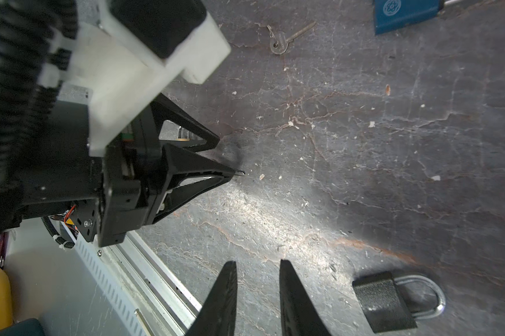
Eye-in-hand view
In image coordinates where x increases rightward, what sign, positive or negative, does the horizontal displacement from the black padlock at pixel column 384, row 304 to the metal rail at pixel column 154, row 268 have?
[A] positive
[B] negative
[B] negative
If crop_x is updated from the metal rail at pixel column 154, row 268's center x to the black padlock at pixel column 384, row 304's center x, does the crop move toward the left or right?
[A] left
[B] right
[B] right
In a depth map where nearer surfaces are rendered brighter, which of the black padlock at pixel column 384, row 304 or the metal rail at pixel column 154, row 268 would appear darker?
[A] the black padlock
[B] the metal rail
[B] the metal rail
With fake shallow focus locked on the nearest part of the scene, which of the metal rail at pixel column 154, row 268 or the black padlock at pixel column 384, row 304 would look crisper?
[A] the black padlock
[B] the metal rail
[A] the black padlock
